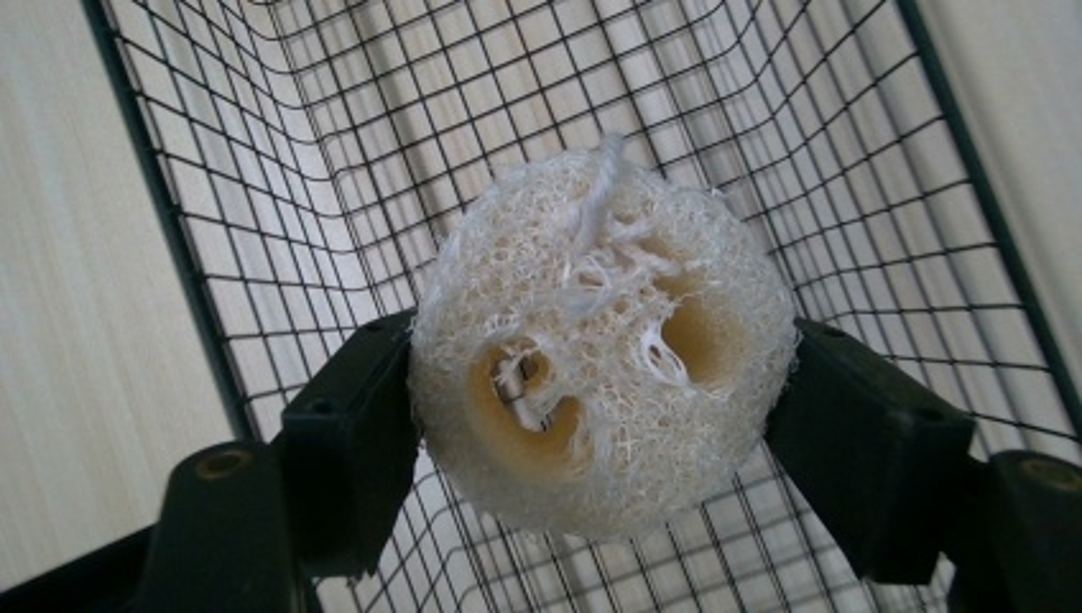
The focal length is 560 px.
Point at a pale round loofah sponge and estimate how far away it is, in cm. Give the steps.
Location: (606, 333)
Endpoints: (502, 516), (686, 189)
Size in the image = √((686 − 502)² + (516 − 189)²) = 375 px
True size ≈ 5.0 cm
Distance from the camera = focal length × true size / size in the image = 560 × 5.0 / 375 = 7.5 cm
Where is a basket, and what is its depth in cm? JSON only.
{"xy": [327, 116], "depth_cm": 18.9}
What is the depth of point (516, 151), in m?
0.183
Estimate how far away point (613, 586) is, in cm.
18.0
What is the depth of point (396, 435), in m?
0.079
